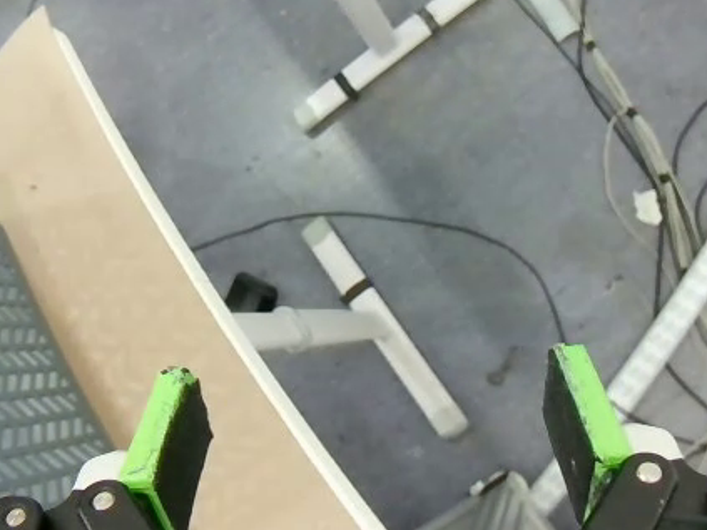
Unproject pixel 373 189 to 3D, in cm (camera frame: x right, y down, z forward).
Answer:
(4.1, -15.4, 123.9)

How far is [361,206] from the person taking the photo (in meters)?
1.245

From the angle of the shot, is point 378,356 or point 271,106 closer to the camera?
point 378,356

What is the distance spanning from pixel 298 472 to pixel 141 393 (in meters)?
0.110

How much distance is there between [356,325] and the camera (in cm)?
101.5

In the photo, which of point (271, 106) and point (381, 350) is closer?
point (381, 350)

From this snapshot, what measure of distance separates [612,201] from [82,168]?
38.63 inches

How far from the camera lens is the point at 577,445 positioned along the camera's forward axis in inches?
4.14

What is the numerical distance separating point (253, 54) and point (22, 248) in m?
1.081

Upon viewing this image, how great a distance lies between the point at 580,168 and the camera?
3.637 feet

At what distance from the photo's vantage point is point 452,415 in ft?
3.683

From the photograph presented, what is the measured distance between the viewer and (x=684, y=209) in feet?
3.404

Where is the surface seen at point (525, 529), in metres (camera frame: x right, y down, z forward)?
(0.278, 0.440, 0.914)

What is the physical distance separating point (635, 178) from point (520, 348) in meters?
0.398

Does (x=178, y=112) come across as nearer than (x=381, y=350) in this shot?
No

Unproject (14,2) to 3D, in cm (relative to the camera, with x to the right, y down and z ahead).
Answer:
(-115.9, -86.3, 169.2)

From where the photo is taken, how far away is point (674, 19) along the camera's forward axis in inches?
41.77

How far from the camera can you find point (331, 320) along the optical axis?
0.929 m

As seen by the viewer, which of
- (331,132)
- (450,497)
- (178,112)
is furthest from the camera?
(178,112)

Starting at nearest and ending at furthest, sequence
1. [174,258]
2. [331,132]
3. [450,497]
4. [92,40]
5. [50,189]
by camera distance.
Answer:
[174,258] → [50,189] → [450,497] → [331,132] → [92,40]

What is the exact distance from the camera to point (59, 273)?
1.241 ft

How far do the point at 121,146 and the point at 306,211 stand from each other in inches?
35.86

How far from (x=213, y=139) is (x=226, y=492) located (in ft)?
3.792
